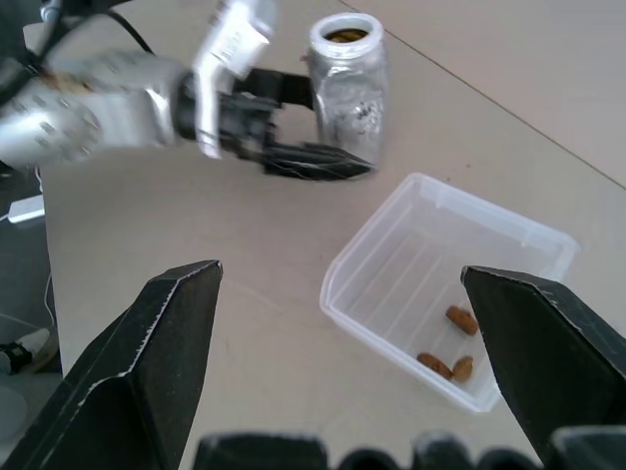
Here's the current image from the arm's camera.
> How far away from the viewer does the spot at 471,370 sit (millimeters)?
Roughly 219 millimeters
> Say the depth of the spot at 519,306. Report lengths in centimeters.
Roughly 7.9 centimeters
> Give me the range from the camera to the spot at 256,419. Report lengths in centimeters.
Roughly 22.0 centimeters
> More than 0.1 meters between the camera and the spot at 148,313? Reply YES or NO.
NO
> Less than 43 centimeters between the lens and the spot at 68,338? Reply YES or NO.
YES
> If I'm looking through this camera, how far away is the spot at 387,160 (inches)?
Roughly 13.0 inches
